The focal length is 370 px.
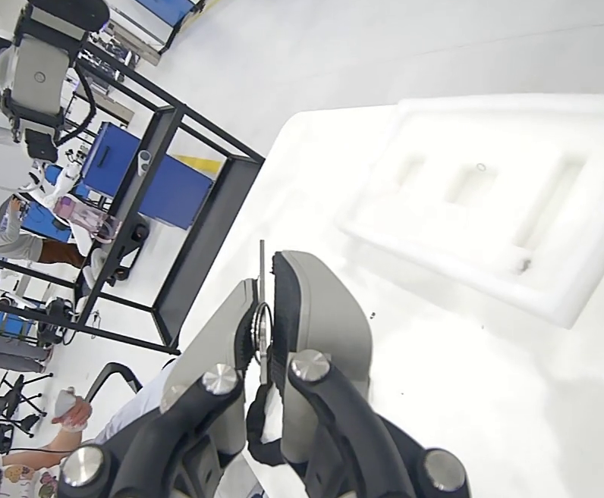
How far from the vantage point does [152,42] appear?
4.972 m

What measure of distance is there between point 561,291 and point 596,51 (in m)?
1.111

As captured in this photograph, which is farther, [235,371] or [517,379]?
[517,379]

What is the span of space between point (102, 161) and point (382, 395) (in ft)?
6.879

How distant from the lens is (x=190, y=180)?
7.472 feet

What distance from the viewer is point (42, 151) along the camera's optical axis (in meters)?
0.308

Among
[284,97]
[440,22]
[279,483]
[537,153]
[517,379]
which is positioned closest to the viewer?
[517,379]

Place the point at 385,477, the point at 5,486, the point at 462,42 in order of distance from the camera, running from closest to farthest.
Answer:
the point at 385,477 < the point at 5,486 < the point at 462,42

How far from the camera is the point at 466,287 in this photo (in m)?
0.407

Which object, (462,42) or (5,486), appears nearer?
(5,486)

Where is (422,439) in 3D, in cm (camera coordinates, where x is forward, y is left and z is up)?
(36.9, -12.5, -19.9)

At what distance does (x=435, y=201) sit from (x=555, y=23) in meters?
1.152

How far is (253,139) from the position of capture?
7.661 feet

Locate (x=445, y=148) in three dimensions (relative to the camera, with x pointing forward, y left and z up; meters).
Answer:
(0.460, -0.172, 0.123)

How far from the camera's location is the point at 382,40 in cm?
177.9

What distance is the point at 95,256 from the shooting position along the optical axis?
1.123 m

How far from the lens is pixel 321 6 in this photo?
240.0 cm

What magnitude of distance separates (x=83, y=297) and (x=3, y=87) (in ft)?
3.205

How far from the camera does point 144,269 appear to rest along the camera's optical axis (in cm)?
299.5

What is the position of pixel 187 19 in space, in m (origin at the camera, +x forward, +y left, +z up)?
(5.387, 1.711, 3.389)

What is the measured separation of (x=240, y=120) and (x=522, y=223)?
2.486 m

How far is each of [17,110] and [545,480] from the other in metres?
0.535

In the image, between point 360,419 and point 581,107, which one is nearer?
point 360,419
